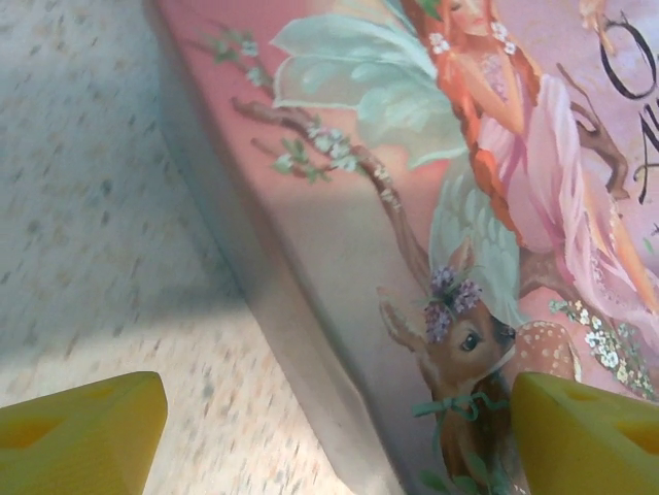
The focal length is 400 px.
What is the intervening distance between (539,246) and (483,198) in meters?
0.019

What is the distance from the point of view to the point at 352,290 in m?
0.081

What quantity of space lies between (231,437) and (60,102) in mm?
139

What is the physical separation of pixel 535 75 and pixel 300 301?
93 mm

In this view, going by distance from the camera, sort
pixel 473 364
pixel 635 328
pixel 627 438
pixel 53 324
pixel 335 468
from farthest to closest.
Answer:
pixel 335 468
pixel 53 324
pixel 635 328
pixel 473 364
pixel 627 438

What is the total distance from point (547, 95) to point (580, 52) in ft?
0.084

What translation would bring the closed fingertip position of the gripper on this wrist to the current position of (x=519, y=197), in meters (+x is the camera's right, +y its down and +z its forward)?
(0.046, -0.047, 0.007)

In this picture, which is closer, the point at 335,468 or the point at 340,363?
the point at 340,363

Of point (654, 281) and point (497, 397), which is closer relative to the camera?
point (497, 397)

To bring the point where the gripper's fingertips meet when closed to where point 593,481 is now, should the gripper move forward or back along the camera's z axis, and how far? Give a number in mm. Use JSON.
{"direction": "back", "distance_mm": 29}

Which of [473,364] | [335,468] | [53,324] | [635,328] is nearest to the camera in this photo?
[473,364]

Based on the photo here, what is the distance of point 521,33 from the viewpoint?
11.5cm

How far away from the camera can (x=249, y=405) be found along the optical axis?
0.153 m

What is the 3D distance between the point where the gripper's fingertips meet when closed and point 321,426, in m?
0.059

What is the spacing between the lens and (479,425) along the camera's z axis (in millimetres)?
82

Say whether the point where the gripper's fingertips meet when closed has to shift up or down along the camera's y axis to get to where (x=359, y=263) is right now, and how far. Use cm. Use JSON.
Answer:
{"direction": "up", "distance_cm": 3.1}

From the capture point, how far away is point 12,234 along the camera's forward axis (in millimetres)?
135

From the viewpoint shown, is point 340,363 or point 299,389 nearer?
point 340,363

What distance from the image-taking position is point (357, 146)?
8.8cm

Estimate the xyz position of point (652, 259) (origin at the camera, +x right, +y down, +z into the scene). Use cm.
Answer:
(9.4, 0.4, 11.5)

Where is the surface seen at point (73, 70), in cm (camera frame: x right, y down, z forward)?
(-9.6, -6.6, 14.9)

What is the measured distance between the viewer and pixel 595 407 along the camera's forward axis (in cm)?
7.2

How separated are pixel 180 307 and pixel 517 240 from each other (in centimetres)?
11.7

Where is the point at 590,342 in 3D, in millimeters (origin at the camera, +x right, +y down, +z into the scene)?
(64, 24, 98)

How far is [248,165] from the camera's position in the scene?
0.080m

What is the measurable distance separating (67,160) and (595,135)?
0.176 m

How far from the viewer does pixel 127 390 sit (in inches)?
3.12
